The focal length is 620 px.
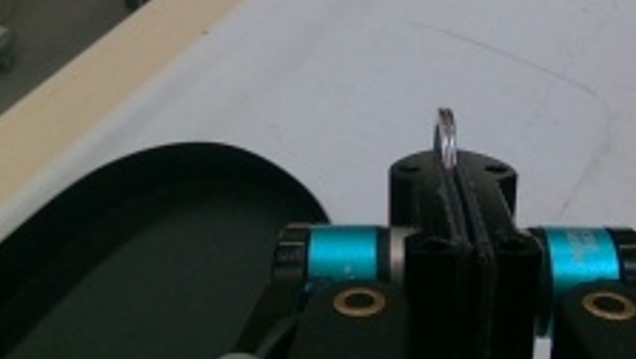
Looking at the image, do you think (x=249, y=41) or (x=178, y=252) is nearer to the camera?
(x=178, y=252)

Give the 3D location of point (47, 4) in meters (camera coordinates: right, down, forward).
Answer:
(-0.676, -0.443, 1.637)

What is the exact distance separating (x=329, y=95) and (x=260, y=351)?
0.922ft

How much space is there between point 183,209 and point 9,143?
140 mm

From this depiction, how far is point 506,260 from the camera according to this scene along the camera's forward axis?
0.079 m

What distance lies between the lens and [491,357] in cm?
8.1

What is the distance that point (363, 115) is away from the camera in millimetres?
331

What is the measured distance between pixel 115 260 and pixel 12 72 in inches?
53.93

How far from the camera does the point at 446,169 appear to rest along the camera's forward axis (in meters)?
0.109

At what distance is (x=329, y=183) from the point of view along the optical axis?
0.309 m

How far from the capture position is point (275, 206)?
301 mm

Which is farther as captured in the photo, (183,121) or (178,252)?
(183,121)

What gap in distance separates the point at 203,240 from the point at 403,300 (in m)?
0.241

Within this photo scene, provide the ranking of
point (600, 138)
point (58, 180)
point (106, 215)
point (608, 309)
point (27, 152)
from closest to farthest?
point (608, 309) → point (600, 138) → point (106, 215) → point (58, 180) → point (27, 152)

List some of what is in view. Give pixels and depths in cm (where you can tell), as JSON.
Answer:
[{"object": "ring", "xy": [449, 132]}, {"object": "tray", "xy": [141, 260], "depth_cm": 30.4}]

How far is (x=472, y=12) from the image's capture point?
362 mm

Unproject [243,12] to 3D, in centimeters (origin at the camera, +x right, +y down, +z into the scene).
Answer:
(-4.6, -10.6, 40.0)

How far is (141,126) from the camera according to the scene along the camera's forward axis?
0.357 m
